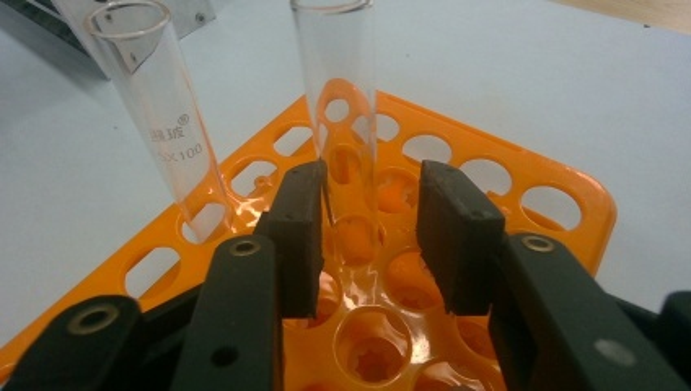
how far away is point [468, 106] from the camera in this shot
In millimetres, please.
212 millimetres.
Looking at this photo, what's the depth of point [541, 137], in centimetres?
Close to 19.3 centimetres.
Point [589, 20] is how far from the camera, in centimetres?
Approximately 25.7 centimetres.
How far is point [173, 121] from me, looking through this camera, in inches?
About 3.1 inches.
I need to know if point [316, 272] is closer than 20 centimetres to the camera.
yes
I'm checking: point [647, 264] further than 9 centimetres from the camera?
yes
